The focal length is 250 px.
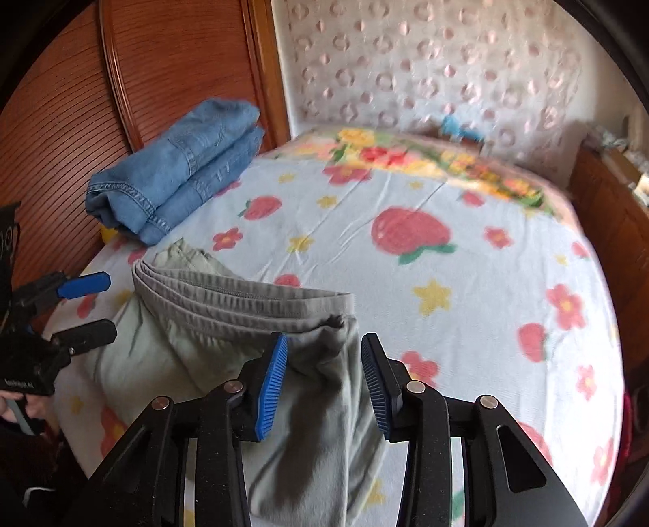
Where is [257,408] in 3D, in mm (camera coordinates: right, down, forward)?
(-20, 39, 69)

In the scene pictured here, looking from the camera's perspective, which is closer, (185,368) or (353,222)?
(185,368)

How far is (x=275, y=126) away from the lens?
1117 mm

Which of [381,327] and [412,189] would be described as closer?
[381,327]

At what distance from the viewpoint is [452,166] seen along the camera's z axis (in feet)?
2.893

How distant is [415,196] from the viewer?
25.7cm

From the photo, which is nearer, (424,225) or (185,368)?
(185,368)

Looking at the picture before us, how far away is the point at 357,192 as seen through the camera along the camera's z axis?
270mm

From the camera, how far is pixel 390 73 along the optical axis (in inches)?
50.52

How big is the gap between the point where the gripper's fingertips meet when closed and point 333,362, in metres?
0.010

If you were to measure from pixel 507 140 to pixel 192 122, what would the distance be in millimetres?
1879

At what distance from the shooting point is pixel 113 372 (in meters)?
0.129

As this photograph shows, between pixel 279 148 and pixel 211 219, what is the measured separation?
97.2 centimetres

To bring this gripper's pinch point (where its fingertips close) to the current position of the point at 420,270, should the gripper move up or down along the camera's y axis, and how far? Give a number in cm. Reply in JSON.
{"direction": "up", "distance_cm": 4.4}

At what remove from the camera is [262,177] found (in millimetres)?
322

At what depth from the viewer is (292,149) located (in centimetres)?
104.5

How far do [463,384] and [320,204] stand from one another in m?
0.214

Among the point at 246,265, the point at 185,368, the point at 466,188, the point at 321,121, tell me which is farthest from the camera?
the point at 321,121

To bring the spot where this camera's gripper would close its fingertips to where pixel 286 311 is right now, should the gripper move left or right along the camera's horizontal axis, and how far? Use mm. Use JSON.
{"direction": "left", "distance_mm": 23}

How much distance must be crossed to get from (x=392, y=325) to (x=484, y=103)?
1864 mm

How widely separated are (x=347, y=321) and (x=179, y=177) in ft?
0.836

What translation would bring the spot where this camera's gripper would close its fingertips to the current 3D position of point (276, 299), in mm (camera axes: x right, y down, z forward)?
(-30, -25, 32)

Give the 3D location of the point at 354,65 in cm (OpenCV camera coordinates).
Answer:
(23.4, -154.9, 133.6)

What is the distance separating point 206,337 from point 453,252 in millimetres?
203

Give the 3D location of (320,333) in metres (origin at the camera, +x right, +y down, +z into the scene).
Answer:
(-0.001, 0.030, 0.142)

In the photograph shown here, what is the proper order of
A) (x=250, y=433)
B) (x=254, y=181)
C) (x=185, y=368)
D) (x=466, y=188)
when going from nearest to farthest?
1. (x=250, y=433)
2. (x=185, y=368)
3. (x=466, y=188)
4. (x=254, y=181)

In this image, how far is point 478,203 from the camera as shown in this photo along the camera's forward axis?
242 mm
